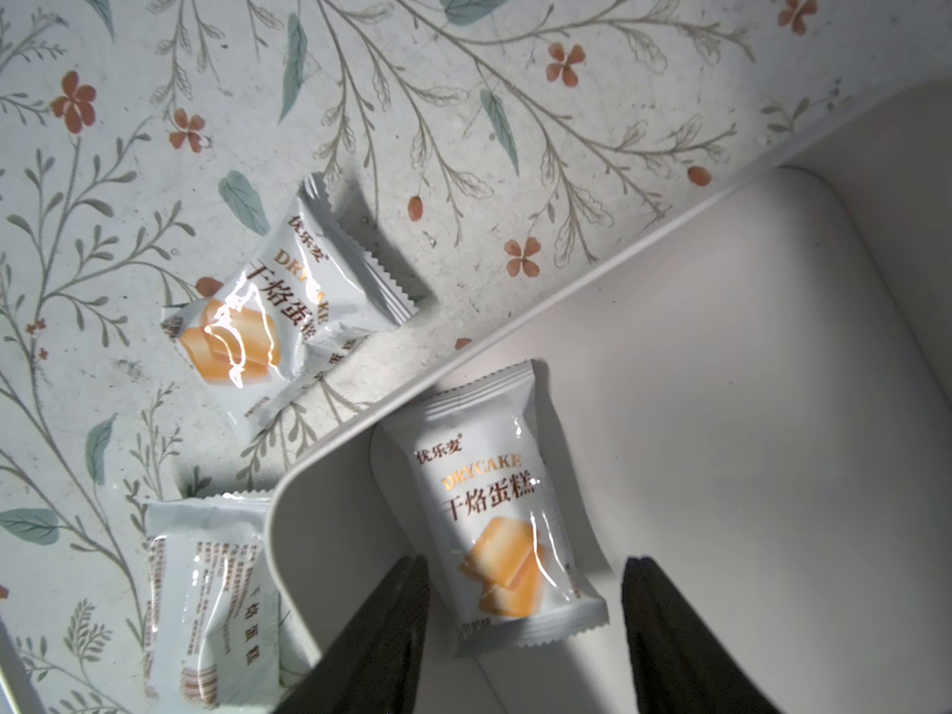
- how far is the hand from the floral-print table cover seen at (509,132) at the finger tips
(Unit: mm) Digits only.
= 131
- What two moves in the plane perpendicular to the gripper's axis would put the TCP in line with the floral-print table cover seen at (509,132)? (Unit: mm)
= 9 to the left and 89 up
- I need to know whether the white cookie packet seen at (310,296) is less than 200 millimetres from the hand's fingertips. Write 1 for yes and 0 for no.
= 1
